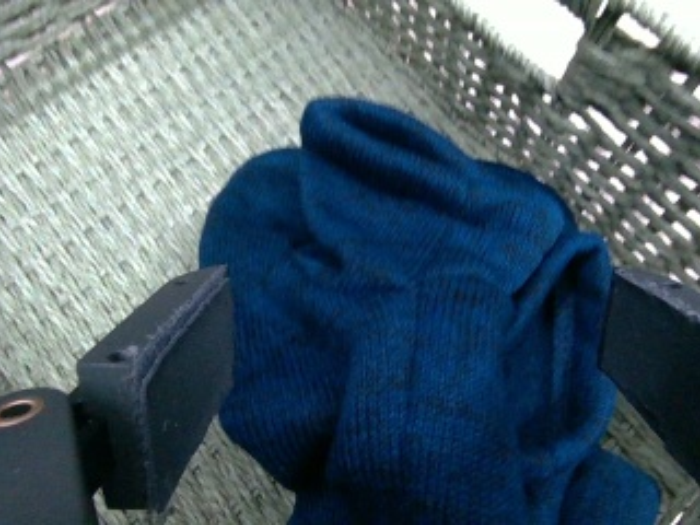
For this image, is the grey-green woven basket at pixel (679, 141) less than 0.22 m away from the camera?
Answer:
Yes
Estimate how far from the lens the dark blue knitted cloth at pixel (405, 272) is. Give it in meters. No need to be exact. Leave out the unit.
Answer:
0.15
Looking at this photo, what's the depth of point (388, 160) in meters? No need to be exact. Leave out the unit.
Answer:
0.16
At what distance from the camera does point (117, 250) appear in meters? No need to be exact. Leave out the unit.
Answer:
0.24
